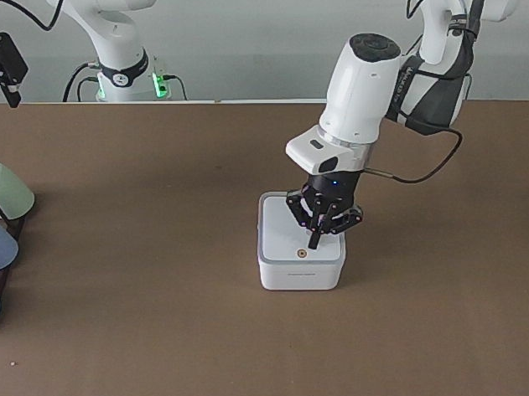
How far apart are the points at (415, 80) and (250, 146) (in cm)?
51.8
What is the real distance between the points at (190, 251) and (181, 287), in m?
0.078
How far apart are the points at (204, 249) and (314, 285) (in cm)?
23.2
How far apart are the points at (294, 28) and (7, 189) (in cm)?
117.8
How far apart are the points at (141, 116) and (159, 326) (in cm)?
53.0
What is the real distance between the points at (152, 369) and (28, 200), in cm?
43.2
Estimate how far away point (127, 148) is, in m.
1.152
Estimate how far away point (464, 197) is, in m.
1.083
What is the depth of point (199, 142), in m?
1.167
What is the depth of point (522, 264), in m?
0.992
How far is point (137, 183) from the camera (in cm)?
109.8
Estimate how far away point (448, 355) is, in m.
0.888
